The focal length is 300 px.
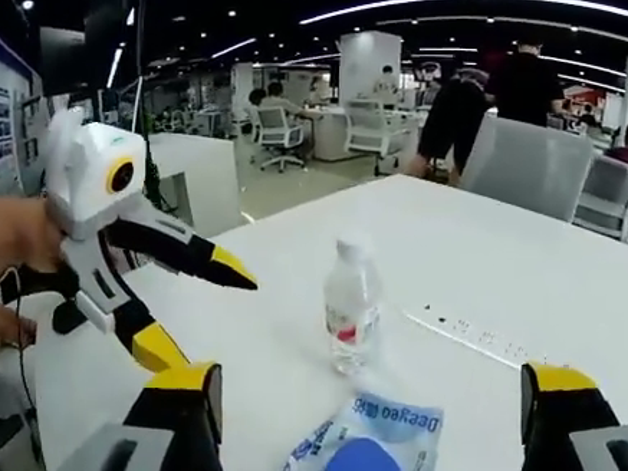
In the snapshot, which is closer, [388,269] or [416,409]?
[416,409]

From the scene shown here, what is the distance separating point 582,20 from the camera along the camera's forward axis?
2291 millimetres

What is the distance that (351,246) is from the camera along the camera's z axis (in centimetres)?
27.2

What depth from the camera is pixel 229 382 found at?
0.34 meters

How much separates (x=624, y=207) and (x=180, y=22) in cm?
598.7

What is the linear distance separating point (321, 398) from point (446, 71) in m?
3.42

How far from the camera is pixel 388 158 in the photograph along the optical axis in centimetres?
310.0

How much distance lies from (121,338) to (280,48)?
21.044 feet

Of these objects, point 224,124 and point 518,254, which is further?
point 224,124

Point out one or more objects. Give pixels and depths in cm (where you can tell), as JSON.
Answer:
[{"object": "small clear water bottle", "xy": [349, 299]}, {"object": "flat white strip", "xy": [483, 335], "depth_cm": 36.5}, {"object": "white table", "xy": [627, 313]}]

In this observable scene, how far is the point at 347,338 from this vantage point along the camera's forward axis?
12.01 inches

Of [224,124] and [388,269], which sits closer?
[388,269]

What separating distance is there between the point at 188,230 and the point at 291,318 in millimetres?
250

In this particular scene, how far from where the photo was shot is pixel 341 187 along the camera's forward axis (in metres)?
3.26

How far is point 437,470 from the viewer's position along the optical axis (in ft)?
0.70

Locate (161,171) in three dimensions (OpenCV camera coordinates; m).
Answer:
(-1.032, -0.413, 1.816)

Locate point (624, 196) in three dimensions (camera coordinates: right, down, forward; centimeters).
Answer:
(180.9, -23.9, 107.1)

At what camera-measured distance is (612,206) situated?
3.888ft
